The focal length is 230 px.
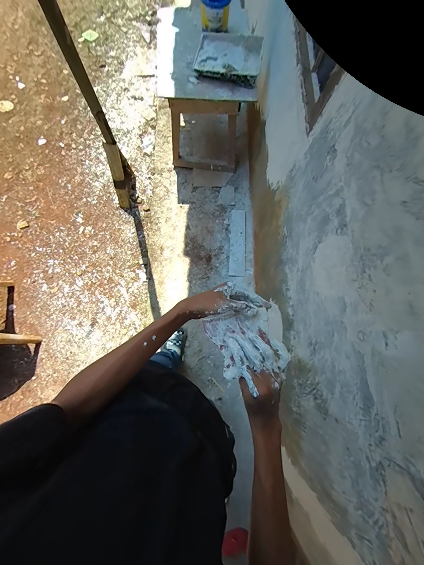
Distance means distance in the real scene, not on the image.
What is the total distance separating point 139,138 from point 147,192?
0.501 m

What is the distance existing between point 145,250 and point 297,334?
1.162m

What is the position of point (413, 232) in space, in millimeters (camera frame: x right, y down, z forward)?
(390, -98, 436)

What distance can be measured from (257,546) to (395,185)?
0.685m

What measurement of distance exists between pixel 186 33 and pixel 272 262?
1.435 m

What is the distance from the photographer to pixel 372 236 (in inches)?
21.03

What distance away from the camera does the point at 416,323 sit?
1.393 feet

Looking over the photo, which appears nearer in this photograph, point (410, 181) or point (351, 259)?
point (410, 181)

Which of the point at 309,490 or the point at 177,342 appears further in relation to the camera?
the point at 177,342

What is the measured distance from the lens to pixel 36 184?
64.57 inches

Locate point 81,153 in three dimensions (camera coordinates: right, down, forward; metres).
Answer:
(-0.995, -0.983, 1.716)

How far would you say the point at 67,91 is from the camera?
6.073 feet

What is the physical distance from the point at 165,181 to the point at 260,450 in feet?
5.643

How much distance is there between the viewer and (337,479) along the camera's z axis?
63.2cm

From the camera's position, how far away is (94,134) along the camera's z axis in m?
1.725

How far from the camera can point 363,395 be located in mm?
549

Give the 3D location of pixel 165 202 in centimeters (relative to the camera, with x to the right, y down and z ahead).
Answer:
(-33.4, -57.9, 163.2)

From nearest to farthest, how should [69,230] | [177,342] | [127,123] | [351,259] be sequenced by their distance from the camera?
[351,259] → [177,342] → [69,230] → [127,123]

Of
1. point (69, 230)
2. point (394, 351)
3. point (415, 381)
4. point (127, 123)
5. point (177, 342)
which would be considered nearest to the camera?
point (415, 381)

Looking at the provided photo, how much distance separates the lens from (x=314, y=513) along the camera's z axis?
760mm

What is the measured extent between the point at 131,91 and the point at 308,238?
211.0cm

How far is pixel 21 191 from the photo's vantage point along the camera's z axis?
162.5cm

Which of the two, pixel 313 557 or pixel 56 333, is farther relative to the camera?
pixel 56 333
